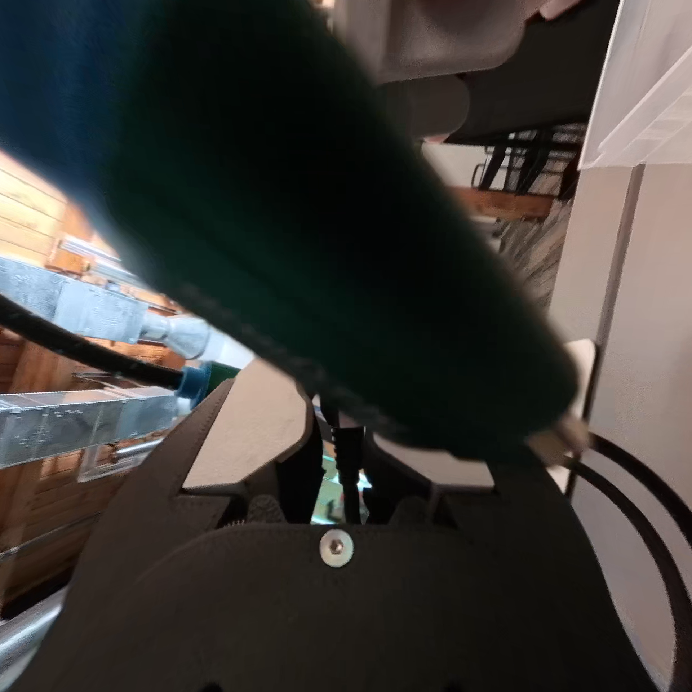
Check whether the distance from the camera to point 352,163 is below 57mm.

Yep

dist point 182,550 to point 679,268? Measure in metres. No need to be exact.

0.45m

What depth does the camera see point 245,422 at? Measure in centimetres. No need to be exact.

8cm

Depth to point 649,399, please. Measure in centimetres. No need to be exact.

28cm

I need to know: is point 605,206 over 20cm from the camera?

Yep

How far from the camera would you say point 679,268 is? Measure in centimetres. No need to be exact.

29cm

